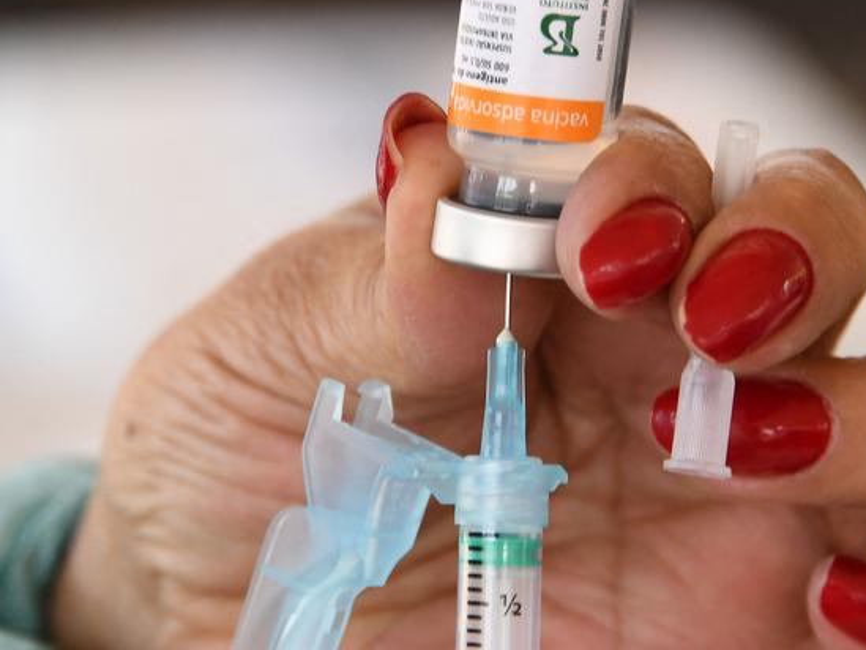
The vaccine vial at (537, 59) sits 20cm from the camera.
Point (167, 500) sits 26cm from the camera.
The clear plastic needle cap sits 21cm from the camera.
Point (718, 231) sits 20cm from the camera.
